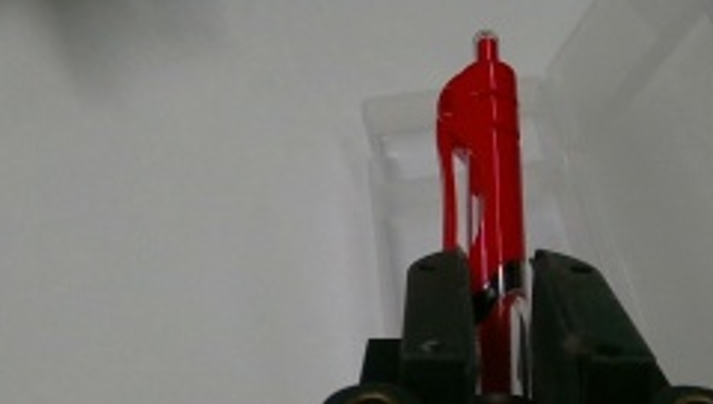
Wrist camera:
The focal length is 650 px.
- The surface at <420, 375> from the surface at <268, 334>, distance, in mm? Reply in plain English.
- The distance from the surface at <420, 375> to the surface at <268, 334> is 164 mm.
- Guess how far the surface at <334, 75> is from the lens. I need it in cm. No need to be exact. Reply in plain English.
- From the lens, the surface at <334, 75> is about 30 cm away.
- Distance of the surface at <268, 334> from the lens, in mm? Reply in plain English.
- The distance between the lens and the surface at <268, 334> is 228 mm.
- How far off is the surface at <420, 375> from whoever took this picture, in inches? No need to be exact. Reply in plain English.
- The surface at <420, 375> is at a depth of 3 in.
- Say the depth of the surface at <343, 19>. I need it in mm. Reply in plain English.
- Seen from the camera, the surface at <343, 19> lies at a depth of 319 mm.
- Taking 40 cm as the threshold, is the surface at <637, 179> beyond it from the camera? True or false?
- False.
